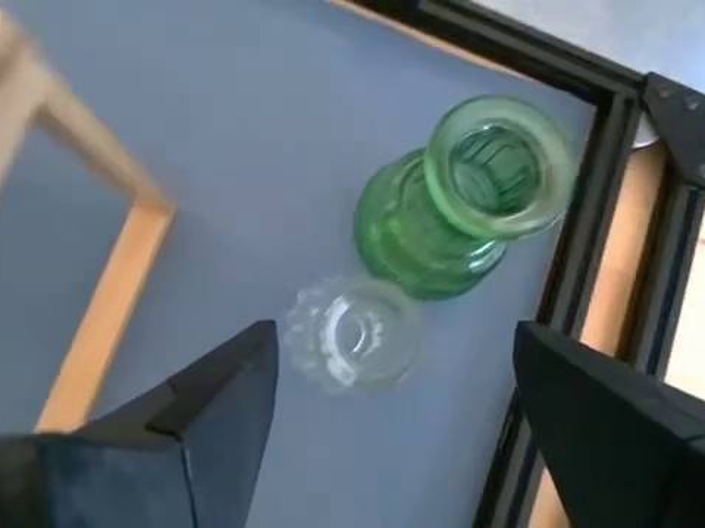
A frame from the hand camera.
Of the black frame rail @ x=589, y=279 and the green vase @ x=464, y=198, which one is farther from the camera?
black frame rail
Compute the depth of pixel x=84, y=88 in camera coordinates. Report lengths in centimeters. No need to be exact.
27
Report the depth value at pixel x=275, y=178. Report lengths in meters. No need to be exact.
0.28
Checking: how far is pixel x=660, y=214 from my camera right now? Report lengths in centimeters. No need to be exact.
30
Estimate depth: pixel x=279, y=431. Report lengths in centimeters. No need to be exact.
26
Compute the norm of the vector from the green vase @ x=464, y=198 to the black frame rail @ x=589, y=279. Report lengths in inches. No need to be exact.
7
